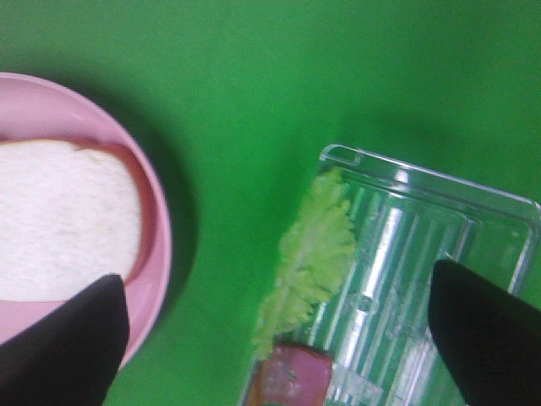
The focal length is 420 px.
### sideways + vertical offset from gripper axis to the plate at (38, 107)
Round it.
left by 0.14 m and up by 0.02 m

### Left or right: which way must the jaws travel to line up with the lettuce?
right

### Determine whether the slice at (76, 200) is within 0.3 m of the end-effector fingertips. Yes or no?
yes

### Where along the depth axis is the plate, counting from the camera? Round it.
around 0.27 m

